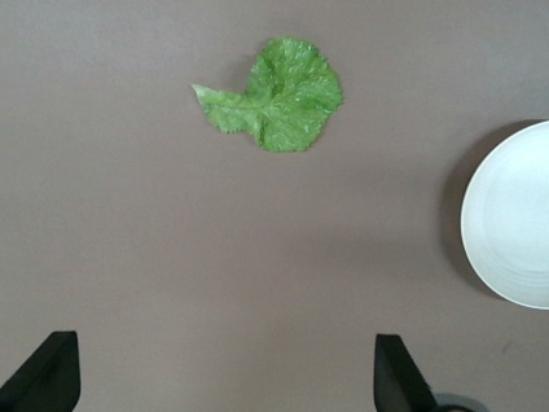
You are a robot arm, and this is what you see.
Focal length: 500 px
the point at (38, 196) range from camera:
598 millimetres.
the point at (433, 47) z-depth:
569 millimetres.
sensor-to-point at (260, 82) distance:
569 millimetres.
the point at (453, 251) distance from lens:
622 millimetres.
